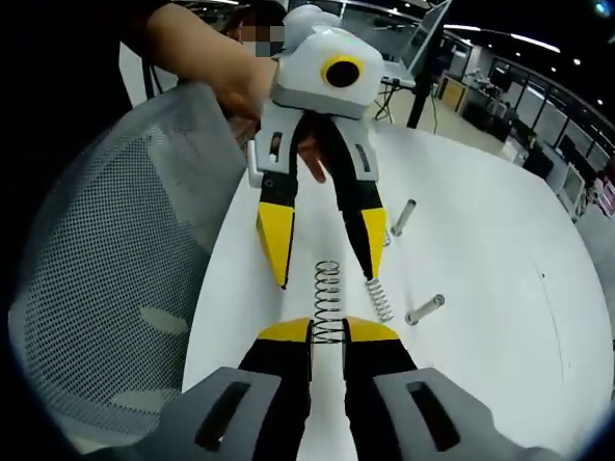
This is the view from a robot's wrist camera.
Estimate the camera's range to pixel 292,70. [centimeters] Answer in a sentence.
The distance from the camera to pixel 292,70 is 11.3 cm.
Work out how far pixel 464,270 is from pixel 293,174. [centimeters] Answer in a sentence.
As the crow flies, pixel 464,270 to pixel 293,174 is 27.3 cm.
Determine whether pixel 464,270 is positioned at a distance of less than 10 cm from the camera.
no
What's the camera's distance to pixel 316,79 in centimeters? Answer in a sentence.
The distance between the lens and pixel 316,79 is 11.8 cm.
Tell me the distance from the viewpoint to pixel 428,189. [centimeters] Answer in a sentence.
From the viewpoint of this photo, pixel 428,189 is 36.0 cm away.
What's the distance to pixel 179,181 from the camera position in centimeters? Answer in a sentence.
Judging by eye, pixel 179,181 is 23.0 cm from the camera.
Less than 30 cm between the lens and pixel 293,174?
yes
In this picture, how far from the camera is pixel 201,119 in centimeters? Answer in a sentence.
In camera coordinates, pixel 201,119 has a depth of 25.7 cm.
